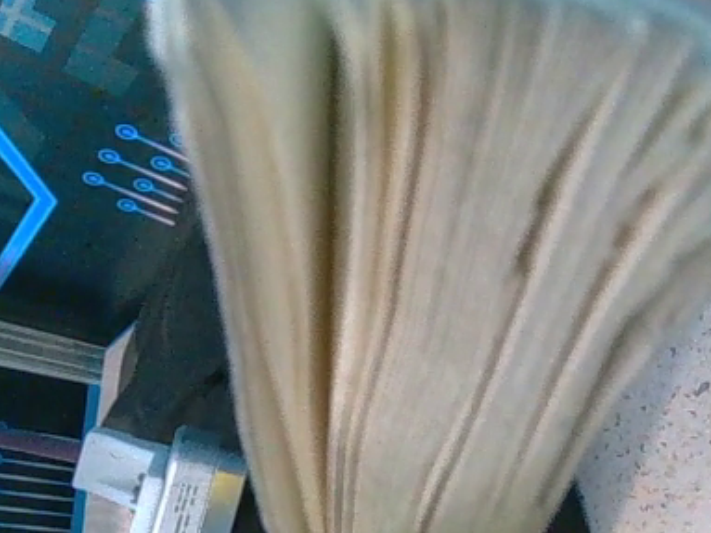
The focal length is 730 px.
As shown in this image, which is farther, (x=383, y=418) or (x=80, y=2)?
(x=80, y=2)

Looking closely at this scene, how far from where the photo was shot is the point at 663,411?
0.287 m

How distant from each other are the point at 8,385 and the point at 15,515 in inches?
6.03

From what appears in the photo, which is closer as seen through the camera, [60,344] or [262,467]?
[262,467]

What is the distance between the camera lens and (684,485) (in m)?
0.270

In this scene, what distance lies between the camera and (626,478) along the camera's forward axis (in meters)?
0.290

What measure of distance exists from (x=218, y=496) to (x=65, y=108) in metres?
0.448

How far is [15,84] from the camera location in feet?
1.831

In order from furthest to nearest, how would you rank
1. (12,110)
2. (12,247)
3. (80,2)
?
(12,247) → (12,110) → (80,2)

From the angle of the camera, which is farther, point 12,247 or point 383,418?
point 12,247

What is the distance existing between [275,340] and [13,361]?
91.1 cm

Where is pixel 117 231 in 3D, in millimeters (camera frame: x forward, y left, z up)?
(718, 231, 33)

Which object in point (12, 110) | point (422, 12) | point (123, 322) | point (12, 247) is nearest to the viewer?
point (422, 12)

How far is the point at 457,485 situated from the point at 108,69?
55.4 cm

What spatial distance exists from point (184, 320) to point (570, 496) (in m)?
0.271

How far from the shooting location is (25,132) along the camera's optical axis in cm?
60.1

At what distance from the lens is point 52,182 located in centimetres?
65.5

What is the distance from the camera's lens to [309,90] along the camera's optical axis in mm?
53

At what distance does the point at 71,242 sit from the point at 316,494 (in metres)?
0.732

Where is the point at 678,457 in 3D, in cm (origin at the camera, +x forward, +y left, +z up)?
(27.6, -12.7, -7.5)

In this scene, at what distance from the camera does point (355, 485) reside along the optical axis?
0.054 metres

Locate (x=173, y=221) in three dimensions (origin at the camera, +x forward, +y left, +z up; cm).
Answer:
(70.8, 17.4, 4.1)

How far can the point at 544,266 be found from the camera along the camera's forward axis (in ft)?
0.177
